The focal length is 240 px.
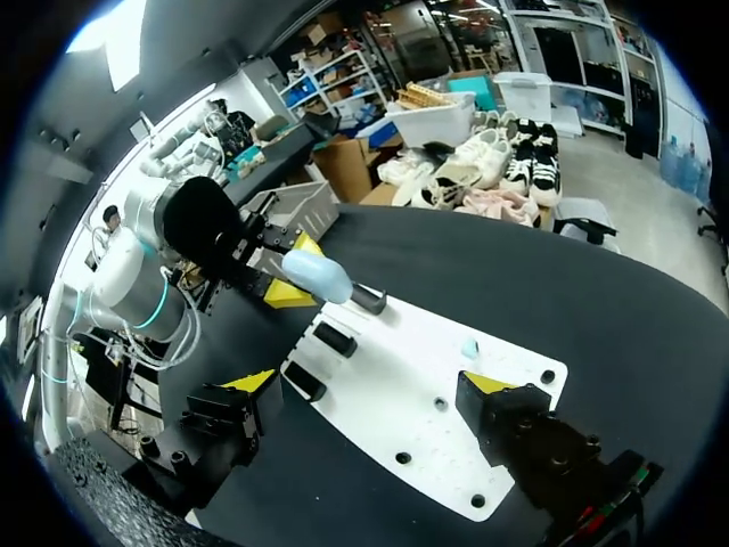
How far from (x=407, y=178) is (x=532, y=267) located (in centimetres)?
72.7

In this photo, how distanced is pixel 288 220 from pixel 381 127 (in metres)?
1.98

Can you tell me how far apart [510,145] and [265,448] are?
1116 mm

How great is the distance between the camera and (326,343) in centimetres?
26.4

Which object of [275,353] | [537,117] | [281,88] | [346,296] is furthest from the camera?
[281,88]

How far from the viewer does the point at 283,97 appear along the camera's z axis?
3.54m

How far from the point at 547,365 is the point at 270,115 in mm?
5404

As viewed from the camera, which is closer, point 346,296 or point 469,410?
point 469,410

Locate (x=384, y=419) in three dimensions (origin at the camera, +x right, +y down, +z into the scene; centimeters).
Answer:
(1.4, 12.8, 20.5)

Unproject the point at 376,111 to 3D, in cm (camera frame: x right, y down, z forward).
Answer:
(9.7, -252.3, 279.6)

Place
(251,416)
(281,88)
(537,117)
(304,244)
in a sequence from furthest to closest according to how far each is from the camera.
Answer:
(281,88) > (537,117) > (304,244) > (251,416)

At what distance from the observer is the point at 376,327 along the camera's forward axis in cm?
27.4

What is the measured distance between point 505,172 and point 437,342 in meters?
0.71

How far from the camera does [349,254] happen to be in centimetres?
38.8

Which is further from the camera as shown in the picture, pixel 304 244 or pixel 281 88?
pixel 281 88

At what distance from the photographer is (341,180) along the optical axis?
1548 millimetres

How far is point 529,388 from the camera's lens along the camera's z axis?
68 millimetres

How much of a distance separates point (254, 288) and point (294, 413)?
17.3 centimetres

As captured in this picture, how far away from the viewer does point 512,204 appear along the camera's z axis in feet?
1.79

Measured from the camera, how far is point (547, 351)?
0.18 metres

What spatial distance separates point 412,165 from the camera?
2.838ft

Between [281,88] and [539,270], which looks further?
[281,88]

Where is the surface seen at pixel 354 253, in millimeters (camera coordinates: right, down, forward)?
(-24, -52, 383)
